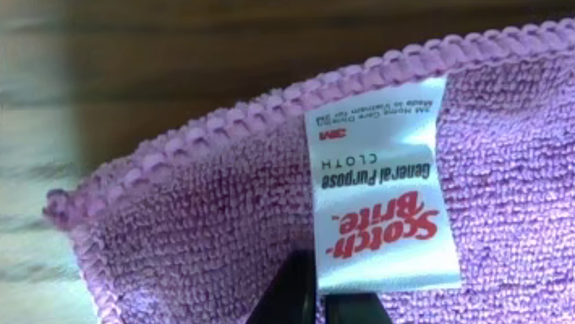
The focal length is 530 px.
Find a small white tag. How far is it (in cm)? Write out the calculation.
Pixel: (381, 185)
Edge pixels: (312, 193), (440, 183)
Span in the image = sqrt((440 - 312)^2 + (193 - 183)^2) = 128 px
Actual span ≈ 2.2 cm
Distance = focal length * actual span / span in the image = 530 * 2.2 / 128 = 9.1 cm
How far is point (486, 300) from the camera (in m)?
0.10
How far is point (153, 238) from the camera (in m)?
0.09
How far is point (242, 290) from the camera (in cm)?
9.2
